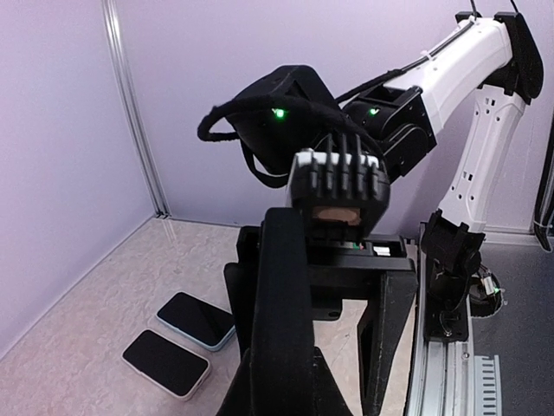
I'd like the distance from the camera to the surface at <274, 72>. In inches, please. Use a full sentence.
The surface at <274, 72> lies at roughly 8.4 in from the camera.
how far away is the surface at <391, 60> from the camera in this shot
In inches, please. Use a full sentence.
From the lens, the surface at <391, 60> is about 19.3 in away.
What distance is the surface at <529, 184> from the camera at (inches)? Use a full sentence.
The surface at <529, 184> lies at roughly 19.1 in from the camera.
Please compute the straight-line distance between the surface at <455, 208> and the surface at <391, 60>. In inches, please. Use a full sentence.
The straight-line distance between the surface at <455, 208> and the surface at <391, 60> is 12.0 in.
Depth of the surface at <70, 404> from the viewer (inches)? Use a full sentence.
In this image, the depth of the surface at <70, 404> is roughly 13.1 in.
